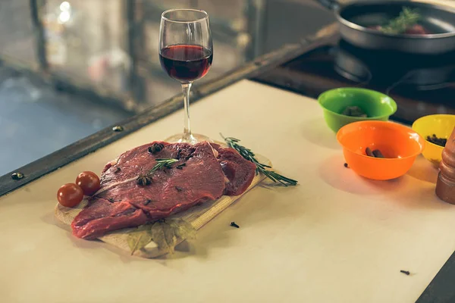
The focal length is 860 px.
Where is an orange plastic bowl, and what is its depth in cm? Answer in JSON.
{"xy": [381, 140], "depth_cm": 127.5}
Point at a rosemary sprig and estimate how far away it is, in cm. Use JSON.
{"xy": [257, 163], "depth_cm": 121.9}
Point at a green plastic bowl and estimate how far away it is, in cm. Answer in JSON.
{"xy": [355, 98], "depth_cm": 139.7}
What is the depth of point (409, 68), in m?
1.508
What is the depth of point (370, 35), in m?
1.481
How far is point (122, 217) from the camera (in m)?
1.066
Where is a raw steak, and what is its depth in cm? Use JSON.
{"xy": [164, 185], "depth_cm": 111.5}
